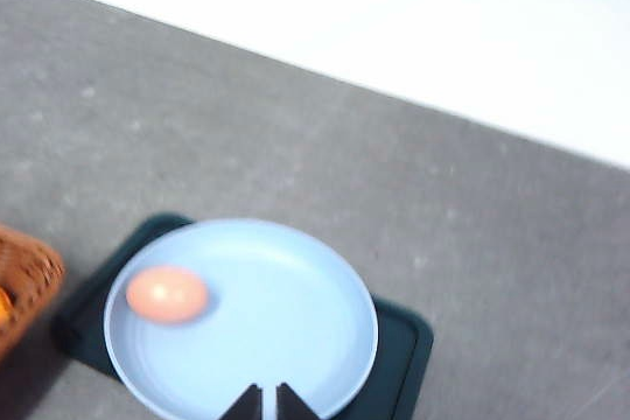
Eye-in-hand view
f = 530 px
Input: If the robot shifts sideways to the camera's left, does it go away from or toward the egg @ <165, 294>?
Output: Toward.
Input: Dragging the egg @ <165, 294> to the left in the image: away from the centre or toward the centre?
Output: Away from the centre.
